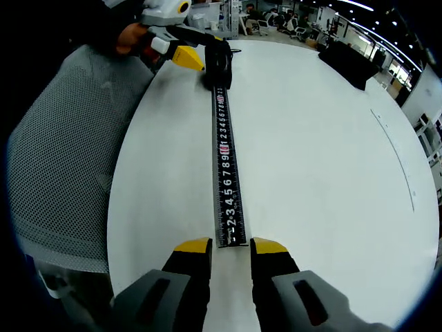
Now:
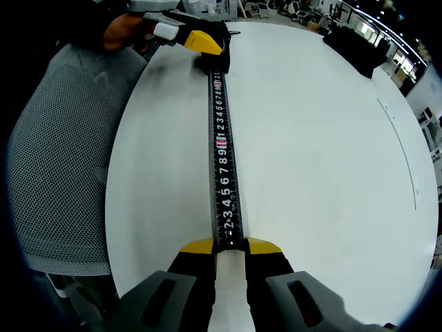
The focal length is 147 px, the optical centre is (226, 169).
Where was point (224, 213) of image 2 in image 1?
[227, 211]
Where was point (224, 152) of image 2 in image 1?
[226, 157]
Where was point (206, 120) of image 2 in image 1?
[209, 131]
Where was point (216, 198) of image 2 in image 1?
[219, 197]
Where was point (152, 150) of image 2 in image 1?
[159, 156]
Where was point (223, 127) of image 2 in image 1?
[226, 136]
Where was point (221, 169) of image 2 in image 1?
[224, 172]
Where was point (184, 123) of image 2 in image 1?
[190, 133]
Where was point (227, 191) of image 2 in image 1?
[230, 191]
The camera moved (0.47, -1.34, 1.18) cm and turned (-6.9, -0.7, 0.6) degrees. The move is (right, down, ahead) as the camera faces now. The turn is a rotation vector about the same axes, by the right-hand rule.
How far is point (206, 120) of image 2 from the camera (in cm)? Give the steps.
Match in image 1: (209, 131)
Lens distortion: small
With the camera's turn undone = (209, 131) rotated by (6.9, 0.7, -0.6) degrees = (210, 112)
Disparity in y = 112 − 120 = -8 px, too small to triangulate
Depth ≈ 17.0 cm
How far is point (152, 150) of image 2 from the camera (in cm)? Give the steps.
Match in image 1: (159, 156)
Lens distortion: too large to triangulate
Depth ≈ 16.1 cm
